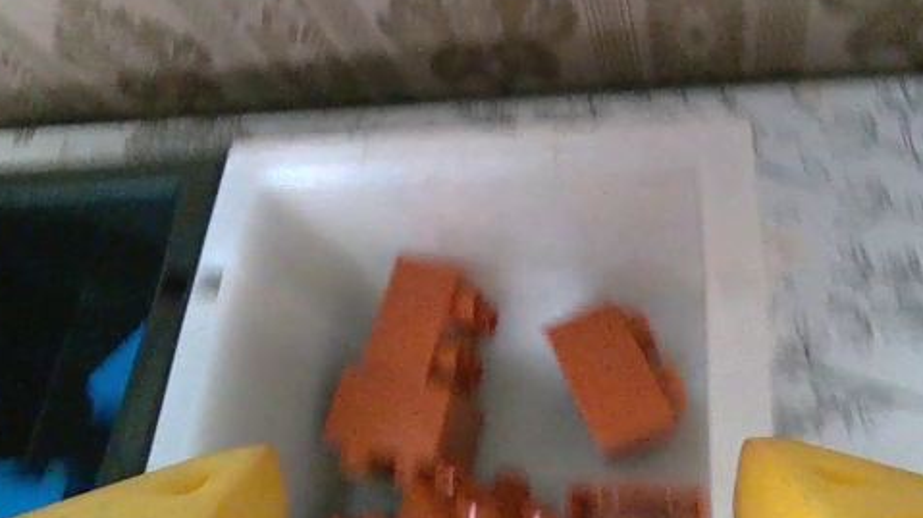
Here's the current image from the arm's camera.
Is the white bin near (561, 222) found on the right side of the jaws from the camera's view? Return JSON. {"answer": true}
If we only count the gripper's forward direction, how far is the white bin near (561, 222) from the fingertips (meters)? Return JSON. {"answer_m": 0.086}
